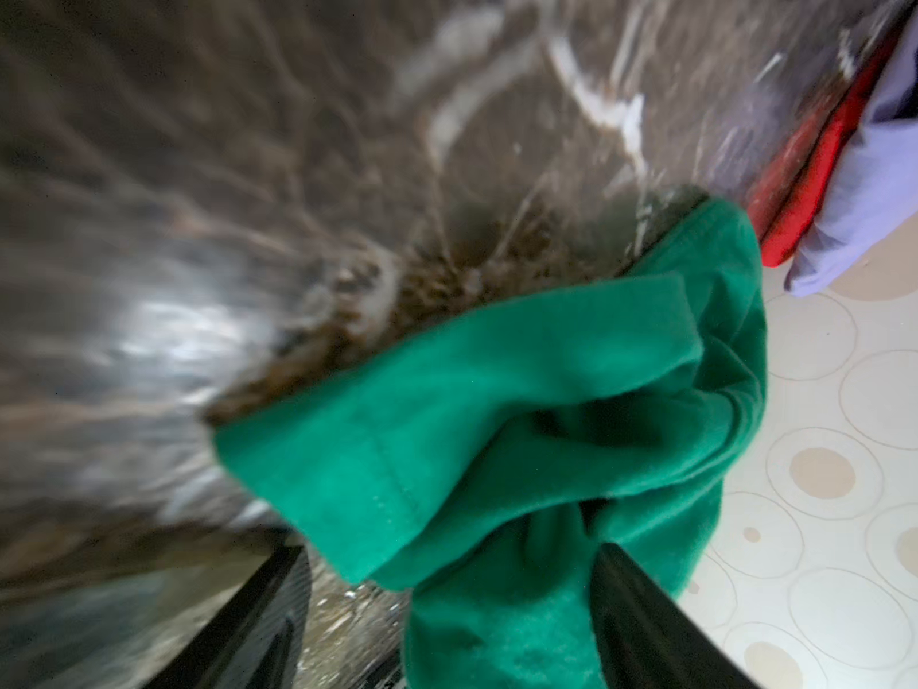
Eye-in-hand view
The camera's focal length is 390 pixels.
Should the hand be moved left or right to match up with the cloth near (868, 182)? right
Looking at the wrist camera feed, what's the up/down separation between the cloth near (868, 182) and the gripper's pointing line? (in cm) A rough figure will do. 6 cm up
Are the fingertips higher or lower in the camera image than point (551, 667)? higher
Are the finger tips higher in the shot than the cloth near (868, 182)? no
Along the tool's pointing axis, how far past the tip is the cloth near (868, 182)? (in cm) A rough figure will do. roughly 20 cm
